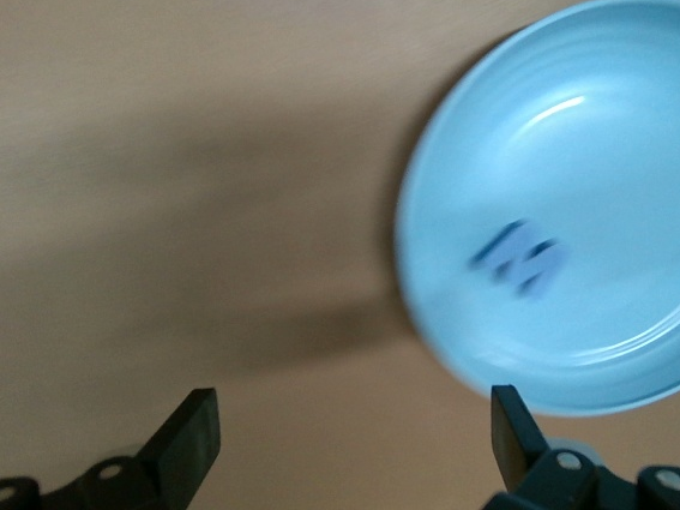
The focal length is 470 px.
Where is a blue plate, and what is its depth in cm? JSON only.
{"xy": [582, 213], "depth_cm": 22.8}
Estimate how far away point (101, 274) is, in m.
0.221
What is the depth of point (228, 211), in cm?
21.8
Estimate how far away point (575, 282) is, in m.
0.237
